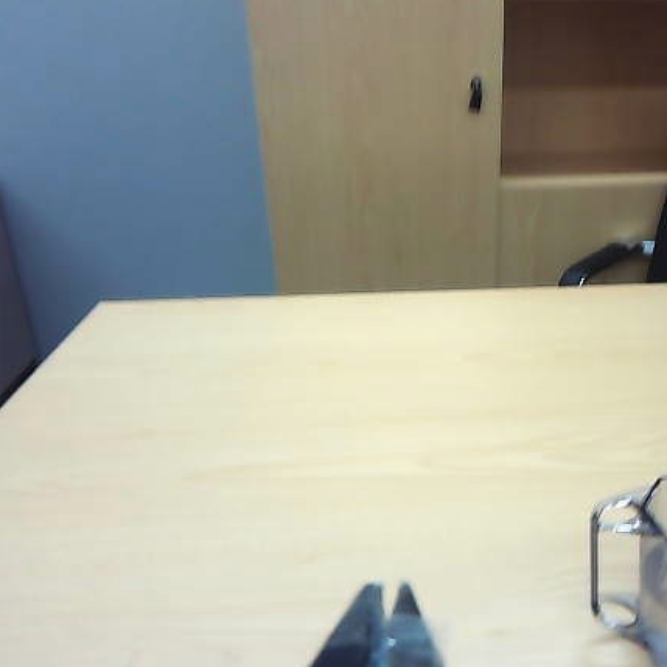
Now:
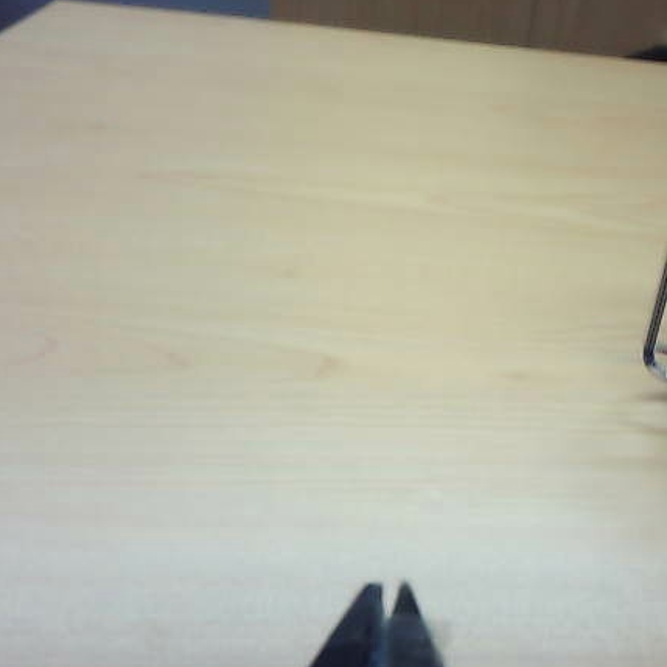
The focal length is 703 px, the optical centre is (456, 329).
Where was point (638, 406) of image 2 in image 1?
[597, 649]
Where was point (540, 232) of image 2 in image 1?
[511, 483]
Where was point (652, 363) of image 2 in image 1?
[599, 614]
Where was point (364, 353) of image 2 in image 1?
hidden
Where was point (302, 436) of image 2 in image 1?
out of view
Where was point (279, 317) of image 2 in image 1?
[307, 604]
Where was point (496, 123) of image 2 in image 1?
[470, 375]
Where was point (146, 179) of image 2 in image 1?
[192, 481]
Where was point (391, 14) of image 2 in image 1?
[377, 248]
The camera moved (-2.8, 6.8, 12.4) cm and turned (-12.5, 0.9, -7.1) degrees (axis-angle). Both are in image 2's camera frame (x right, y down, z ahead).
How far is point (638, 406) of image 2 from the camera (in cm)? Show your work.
In image 1: (597, 649)
Lens distortion: small
Corrected for the turn = (597, 649) rotated by (12.5, -0.9, 7.1) degrees = (547, 491)
Shift in x = 547 − 638 = -91 px
Pixels from centre = 547 − 456 = 91 px
Depth = (focal length × move right − pixels from centre × move ahead) / shift = (703 × (-2.8) − 91 × 12.4) / (-91) = (-1968.4 − 1128.4) / (-91) = -3096.8 / (-91) = 34.0 cm
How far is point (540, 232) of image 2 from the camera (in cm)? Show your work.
In image 1: (511, 483)
Lens distortion: small
Corrected for the turn = (511, 483) rotated by (12.5, -0.9, 7.1) degrees = (489, 332)
Shift in y = 332 − 232 = 100 px
Pixels from centre = 332 − 329 = 3 px
Depth = (focal length × move down − pixels from centre × move ahead) / shift = (703 × 6.8 − 3 × 12.4) / 100 = (4780.4 − 37.2) / 100 = 4743.2 / 100 = 47.4 cm
